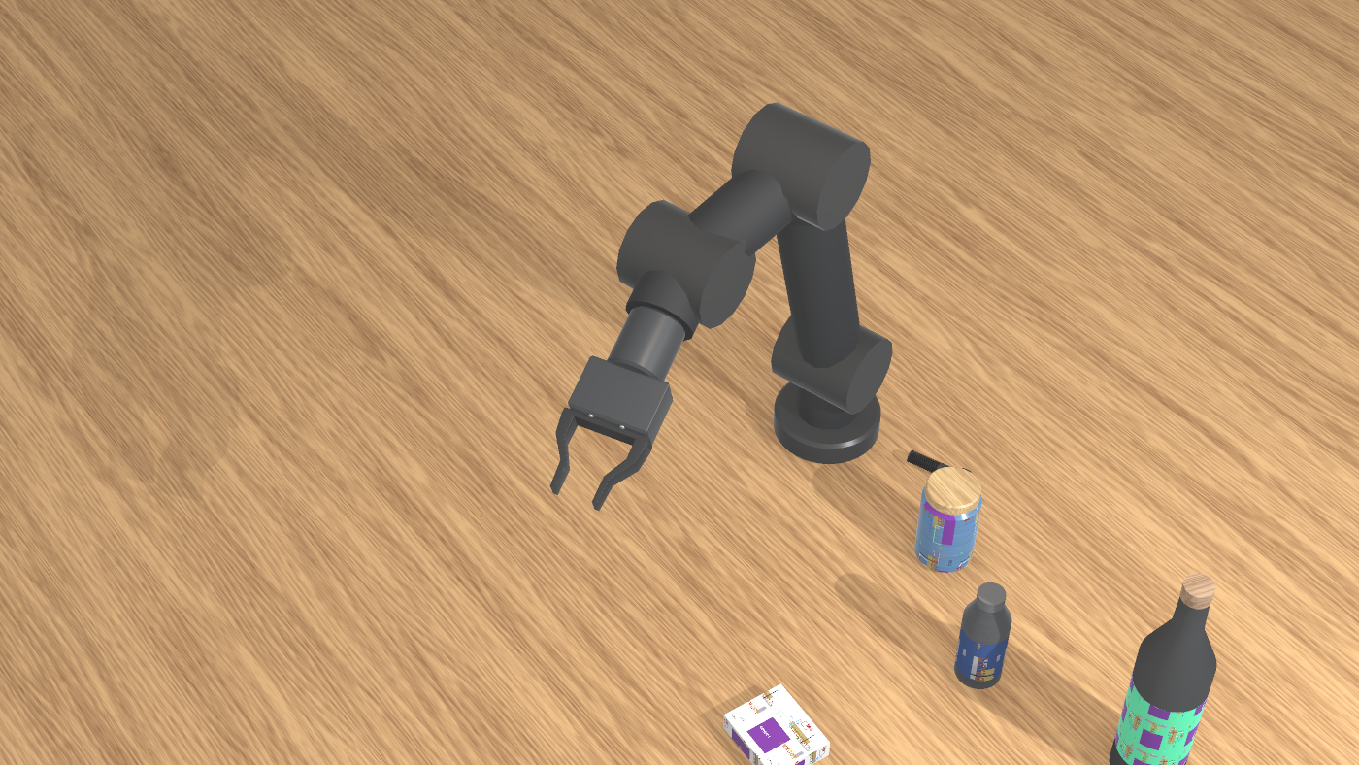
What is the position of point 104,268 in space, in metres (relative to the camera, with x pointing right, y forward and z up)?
(-0.753, 2.661, 0.149)

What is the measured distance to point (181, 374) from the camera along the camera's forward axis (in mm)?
2525

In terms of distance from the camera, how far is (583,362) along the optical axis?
2543mm

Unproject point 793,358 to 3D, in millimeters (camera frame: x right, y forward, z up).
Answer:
(132, 2353, 28)

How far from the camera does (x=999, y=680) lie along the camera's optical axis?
7.235 feet

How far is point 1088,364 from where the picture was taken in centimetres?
254.4

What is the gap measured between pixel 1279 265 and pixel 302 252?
50.70 inches

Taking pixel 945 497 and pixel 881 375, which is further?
pixel 881 375

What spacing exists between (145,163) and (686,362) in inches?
33.13

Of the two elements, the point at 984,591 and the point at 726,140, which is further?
the point at 726,140

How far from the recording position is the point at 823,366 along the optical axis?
2.33m

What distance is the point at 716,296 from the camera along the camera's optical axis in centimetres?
205.5

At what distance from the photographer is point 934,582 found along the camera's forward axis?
7.546 feet

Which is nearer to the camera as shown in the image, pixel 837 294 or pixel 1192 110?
pixel 837 294

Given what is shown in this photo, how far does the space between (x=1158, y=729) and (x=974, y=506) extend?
13.27 inches

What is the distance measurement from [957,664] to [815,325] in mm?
402

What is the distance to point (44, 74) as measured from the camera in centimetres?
295.1
